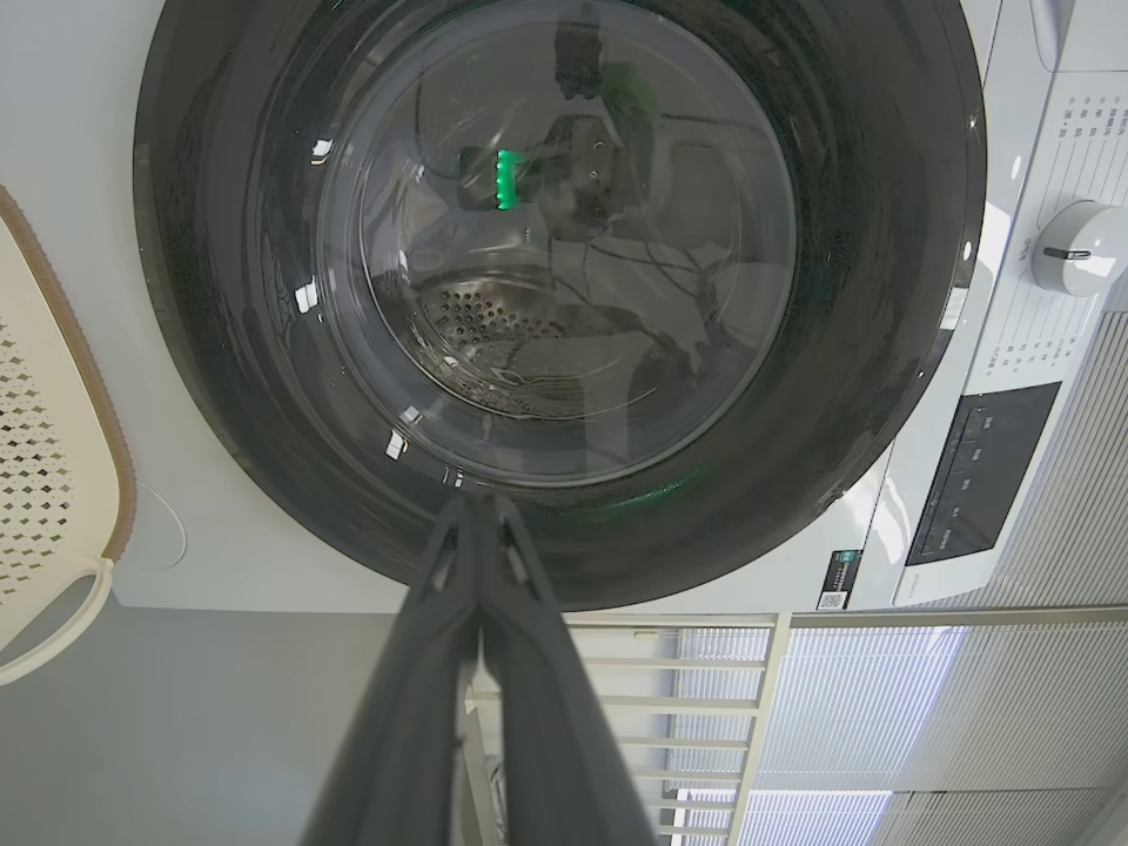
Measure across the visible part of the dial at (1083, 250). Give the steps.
True span ≈ 4.9 cm
Edges: (1073, 295), (1096, 201)
Span in the image = √((1096 - 1073)² + (295 - 201)²) = 97 px
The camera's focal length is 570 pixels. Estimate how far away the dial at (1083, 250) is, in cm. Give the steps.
Distance = focal length · true span / span in the image = 570 · 4.9 / 97 = 28.8 cm
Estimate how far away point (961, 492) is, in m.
0.37
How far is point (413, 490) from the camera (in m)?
0.39
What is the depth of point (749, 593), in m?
0.43
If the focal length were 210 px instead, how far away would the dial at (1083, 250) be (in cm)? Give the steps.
Distance = focal length · true span / span in the image = 210 · 4.9 / 97 = 10.6 cm
